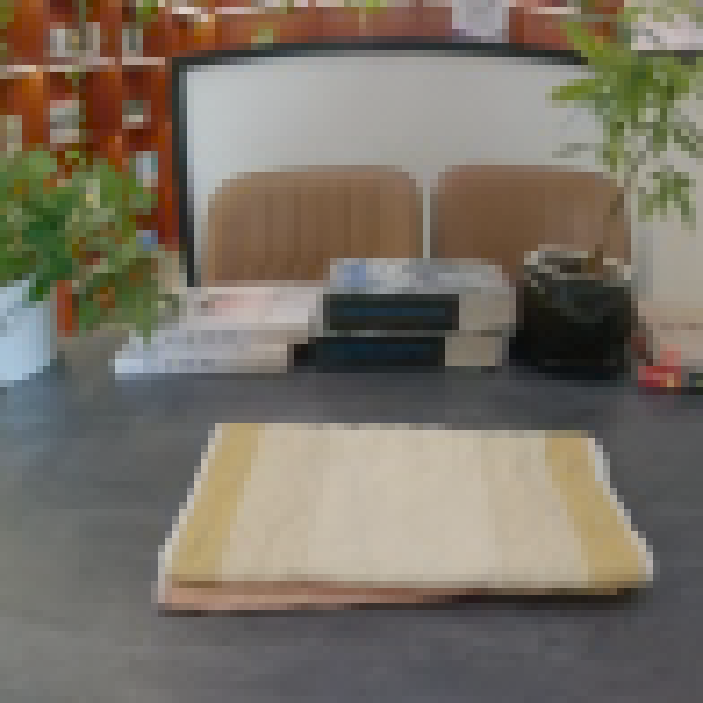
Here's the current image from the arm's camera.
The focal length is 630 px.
### What is the depth value of the grey table at column 53, row 598, in metres? Use a full sentence.
The z-distance from the camera to the grey table at column 53, row 598 is 0.39 metres.

### Do you see a striped towel anywhere?
yep

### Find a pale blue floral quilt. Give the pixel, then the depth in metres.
The camera can't see the pale blue floral quilt from here.

### between point column 584, row 441 and point column 46, row 118 which is further from camera
Use a full sentence.
Between point column 584, row 441 and point column 46, row 118, the object deeper in the scene is point column 46, row 118.

### Depth of point column 190, row 68 from the viewer, in metres? Use a full sentence.
Measured from the camera, point column 190, row 68 is 1.60 metres away.

